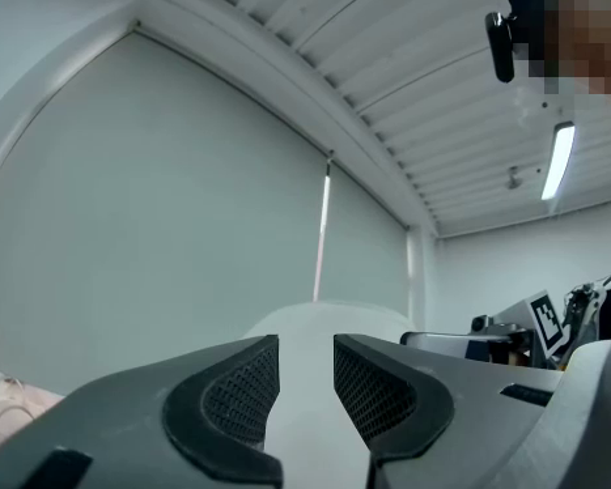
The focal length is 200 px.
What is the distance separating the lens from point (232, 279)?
871 millimetres

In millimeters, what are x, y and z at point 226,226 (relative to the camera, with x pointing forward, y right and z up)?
(893, -370, 83)

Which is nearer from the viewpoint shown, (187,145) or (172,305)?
(172,305)

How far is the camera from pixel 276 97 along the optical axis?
115.7 centimetres

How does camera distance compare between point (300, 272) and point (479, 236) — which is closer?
point (300, 272)

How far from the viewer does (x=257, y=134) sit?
109.8 cm

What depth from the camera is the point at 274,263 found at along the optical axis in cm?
104.7

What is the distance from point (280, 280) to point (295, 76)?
1.287m

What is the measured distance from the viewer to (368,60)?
1049 mm

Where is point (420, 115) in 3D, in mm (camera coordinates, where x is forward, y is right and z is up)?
(1382, 992, 1098)

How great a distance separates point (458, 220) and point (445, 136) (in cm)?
180.6

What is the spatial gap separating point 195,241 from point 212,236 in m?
0.082

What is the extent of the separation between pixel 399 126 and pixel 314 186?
1020 millimetres

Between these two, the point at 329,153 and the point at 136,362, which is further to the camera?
the point at 329,153

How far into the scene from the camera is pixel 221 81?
960 mm

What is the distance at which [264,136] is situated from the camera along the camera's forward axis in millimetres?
1140

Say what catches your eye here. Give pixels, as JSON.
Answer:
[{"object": "cushion", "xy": [304, 356]}]

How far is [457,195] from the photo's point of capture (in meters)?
2.242
